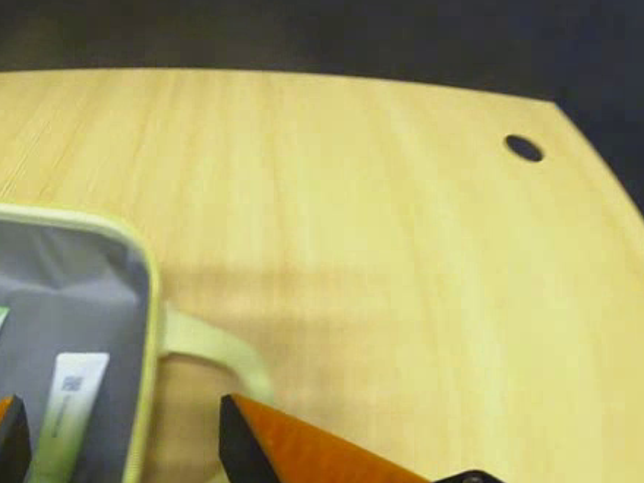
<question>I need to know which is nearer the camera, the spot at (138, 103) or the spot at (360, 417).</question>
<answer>The spot at (360, 417)</answer>
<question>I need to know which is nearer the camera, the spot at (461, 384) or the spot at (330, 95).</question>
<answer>The spot at (461, 384)</answer>
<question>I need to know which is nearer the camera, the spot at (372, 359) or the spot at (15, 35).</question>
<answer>The spot at (372, 359)</answer>
